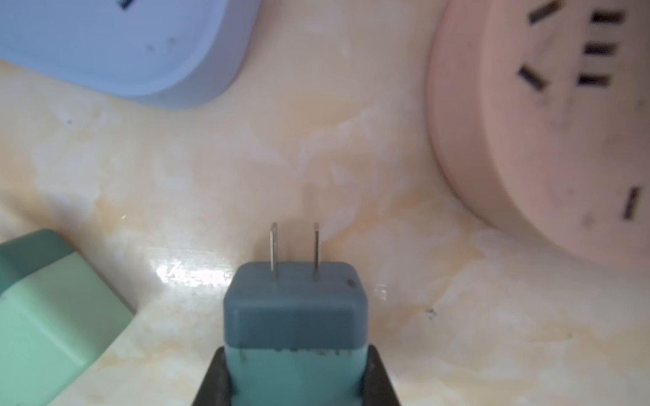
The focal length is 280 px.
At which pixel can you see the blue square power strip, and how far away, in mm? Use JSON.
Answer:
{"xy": [68, 17], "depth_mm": 58}

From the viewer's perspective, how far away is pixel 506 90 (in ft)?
0.237

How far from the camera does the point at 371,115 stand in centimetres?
9.9

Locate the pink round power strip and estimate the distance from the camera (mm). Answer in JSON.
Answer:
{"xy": [569, 104], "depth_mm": 74}

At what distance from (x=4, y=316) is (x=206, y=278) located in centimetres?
5.8

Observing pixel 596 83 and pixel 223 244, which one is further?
pixel 223 244

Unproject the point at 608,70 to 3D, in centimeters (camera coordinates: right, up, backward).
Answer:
(6.5, 2.9, -7.4)

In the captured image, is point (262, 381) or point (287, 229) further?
point (287, 229)

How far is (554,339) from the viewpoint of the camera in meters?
0.121

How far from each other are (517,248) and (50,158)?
173mm

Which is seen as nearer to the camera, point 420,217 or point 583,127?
point 583,127

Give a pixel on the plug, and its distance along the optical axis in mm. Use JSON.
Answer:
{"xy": [294, 344], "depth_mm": 77}

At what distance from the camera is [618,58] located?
0.241ft

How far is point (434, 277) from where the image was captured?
0.112 meters

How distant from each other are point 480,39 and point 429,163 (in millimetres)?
40

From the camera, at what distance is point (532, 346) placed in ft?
0.395

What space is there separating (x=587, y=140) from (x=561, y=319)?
7.6 centimetres

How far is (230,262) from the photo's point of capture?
0.103 metres

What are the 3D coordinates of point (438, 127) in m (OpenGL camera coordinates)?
(0.035, 0.022, -0.094)

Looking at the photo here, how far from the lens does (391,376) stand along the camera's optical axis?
0.385 ft
